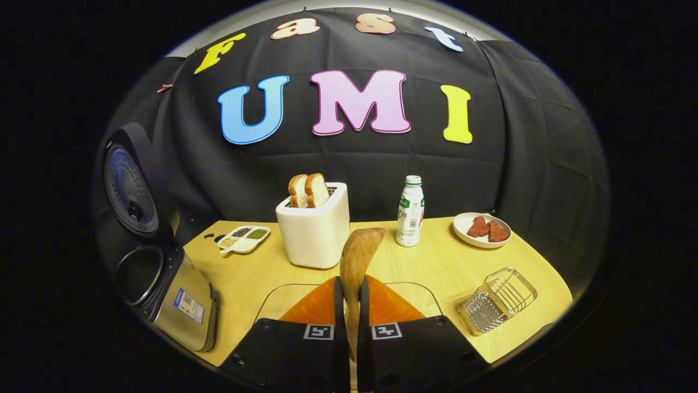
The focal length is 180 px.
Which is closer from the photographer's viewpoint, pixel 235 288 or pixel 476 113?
pixel 235 288

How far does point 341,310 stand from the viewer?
0.282 ft

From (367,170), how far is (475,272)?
532mm

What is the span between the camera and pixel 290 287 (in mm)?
311

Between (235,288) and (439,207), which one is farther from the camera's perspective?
(439,207)

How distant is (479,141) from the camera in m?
0.62

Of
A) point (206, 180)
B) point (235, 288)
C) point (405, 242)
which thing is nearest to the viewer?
point (235, 288)

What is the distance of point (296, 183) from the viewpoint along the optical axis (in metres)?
0.36

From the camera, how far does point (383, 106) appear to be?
0.57 metres

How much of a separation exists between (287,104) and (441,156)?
0.67 metres

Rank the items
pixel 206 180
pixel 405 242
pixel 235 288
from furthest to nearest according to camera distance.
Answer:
pixel 206 180
pixel 405 242
pixel 235 288

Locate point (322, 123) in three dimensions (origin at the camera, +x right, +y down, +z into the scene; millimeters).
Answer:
(-105, -327, 584)

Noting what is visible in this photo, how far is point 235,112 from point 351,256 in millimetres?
748

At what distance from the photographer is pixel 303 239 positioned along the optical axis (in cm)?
34.5

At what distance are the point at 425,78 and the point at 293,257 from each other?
889 millimetres

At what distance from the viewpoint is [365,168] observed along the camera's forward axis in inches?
25.61

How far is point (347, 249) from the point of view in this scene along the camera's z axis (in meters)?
0.12

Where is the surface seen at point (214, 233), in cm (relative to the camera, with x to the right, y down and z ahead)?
(-52.7, 14.2, 50.8)

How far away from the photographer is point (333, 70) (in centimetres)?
50.1

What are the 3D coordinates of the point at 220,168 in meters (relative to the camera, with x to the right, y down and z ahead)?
(-0.542, -0.155, 0.561)

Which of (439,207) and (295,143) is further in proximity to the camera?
(439,207)

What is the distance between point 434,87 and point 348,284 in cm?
84.1

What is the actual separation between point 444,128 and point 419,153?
0.18m
